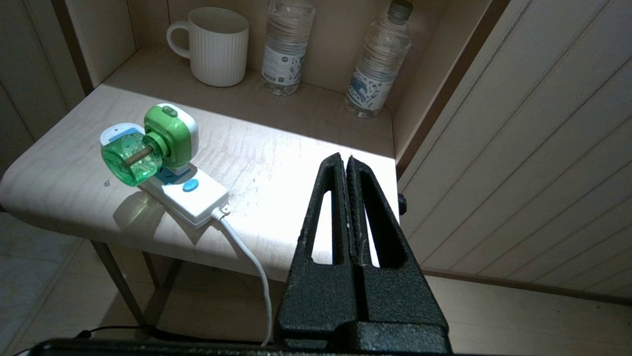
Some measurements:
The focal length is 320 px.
Prompt: I want to know how far the spot at (x=575, y=228) is from the camera. In m, please.
Response: In this image, the depth of the spot at (x=575, y=228) is roughly 0.796 meters.

Prompt: How far back from the lens is the spot at (x=528, y=47)? In m, please.
Response: The spot at (x=528, y=47) sits 0.496 meters from the camera.

Prompt: farther from camera: the spot at (x=276, y=252) than the spot at (x=435, y=146)?
Response: No

Prompt: i need the depth for the spot at (x=521, y=148)
In m, please.
Response: The estimated depth of the spot at (x=521, y=148) from the camera is 0.641 meters.

Prompt: Taking the spot at (x=493, y=169) as the closer one, how much farther is the spot at (x=43, y=236)? In m, please.
Response: Behind the spot at (x=493, y=169), at a greater camera distance, sits the spot at (x=43, y=236), by 0.306 meters.

Prompt: how far apart the spot at (x=493, y=169) and the spot at (x=435, y=146)
In m, please.
Response: Measured point to point, the spot at (x=493, y=169) and the spot at (x=435, y=146) are 0.152 meters apart.

